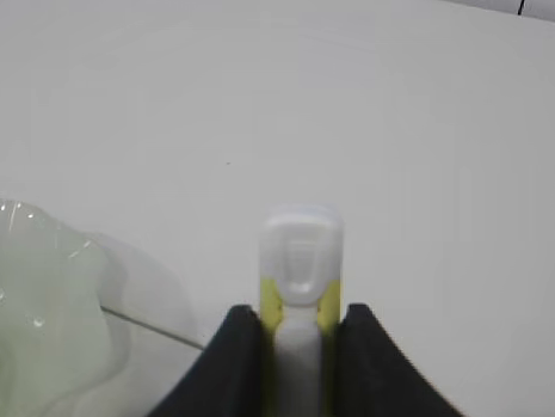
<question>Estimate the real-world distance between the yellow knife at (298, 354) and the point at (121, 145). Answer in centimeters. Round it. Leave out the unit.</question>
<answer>44</answer>
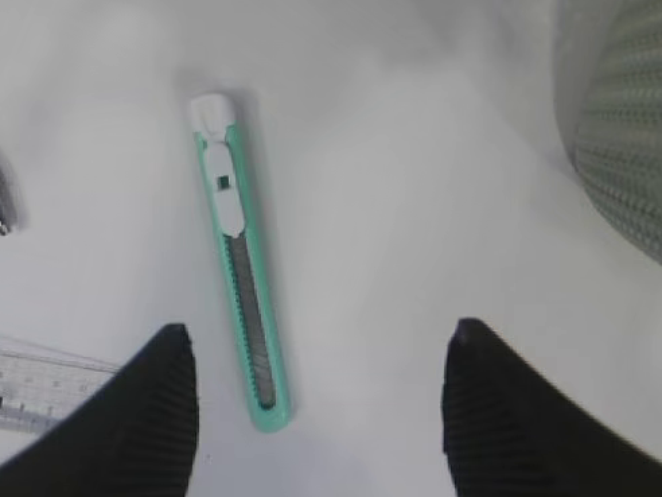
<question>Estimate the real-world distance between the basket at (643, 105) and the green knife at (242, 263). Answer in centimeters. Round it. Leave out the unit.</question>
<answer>14</answer>
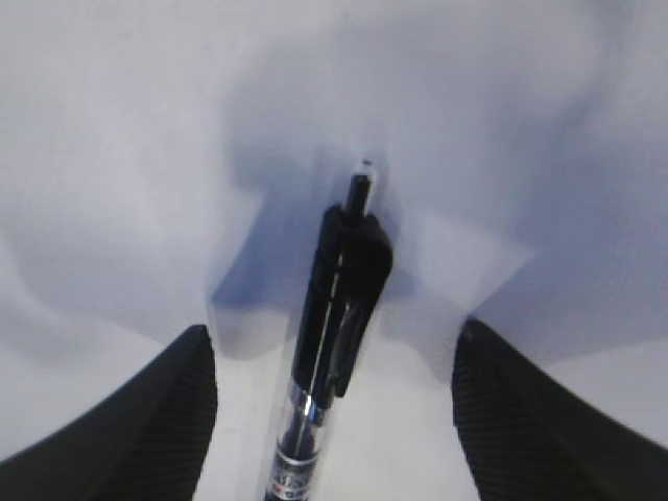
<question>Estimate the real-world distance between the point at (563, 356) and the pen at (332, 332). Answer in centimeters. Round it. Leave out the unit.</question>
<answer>5</answer>
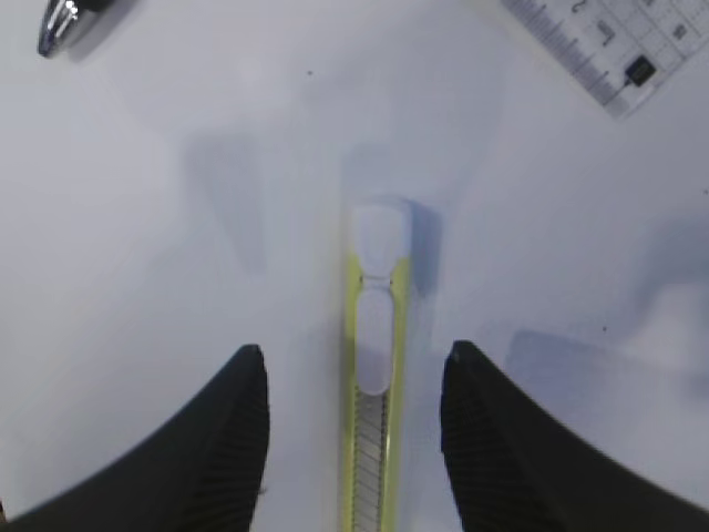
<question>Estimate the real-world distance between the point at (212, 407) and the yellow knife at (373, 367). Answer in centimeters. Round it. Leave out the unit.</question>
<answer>5</answer>
